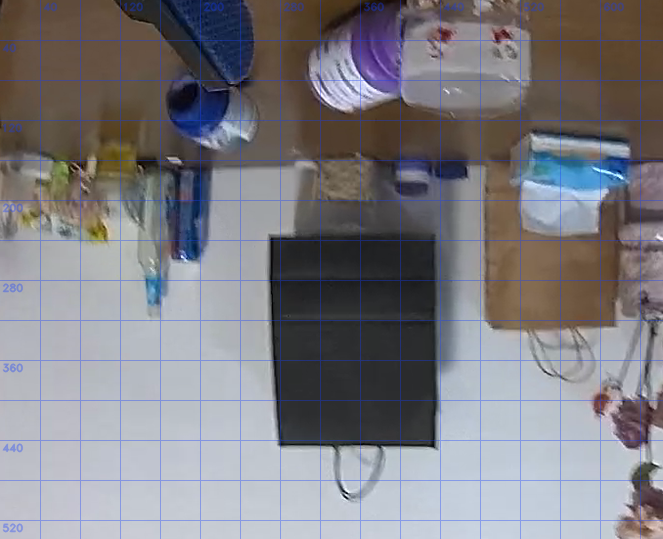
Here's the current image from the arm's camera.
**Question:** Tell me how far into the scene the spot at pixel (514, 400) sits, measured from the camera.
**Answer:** 949 millimeters

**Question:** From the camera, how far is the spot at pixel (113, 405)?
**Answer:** 1165 millimeters

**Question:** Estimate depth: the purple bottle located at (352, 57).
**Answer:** 376 millimeters

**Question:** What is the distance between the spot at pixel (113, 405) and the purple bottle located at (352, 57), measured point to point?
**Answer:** 1003 millimeters

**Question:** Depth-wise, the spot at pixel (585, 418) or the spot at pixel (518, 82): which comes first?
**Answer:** The spot at pixel (518, 82)

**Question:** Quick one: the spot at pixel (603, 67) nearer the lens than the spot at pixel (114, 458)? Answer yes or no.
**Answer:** Yes

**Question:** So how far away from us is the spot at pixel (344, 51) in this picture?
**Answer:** 380 millimeters

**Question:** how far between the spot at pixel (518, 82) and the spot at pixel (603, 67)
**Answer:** 246 millimeters

